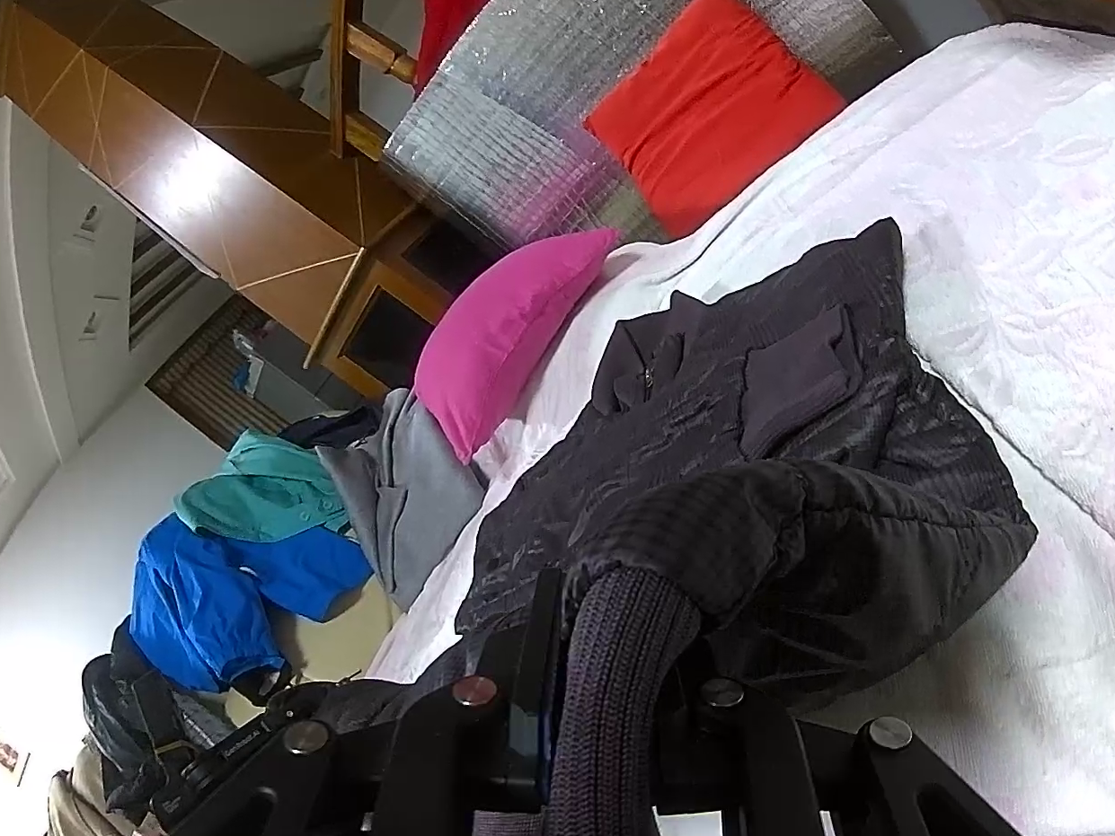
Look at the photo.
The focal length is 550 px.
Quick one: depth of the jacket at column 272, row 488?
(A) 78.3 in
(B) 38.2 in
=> B
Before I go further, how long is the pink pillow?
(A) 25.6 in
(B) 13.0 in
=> B
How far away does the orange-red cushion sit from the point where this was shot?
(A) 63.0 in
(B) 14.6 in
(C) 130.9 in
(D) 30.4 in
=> D
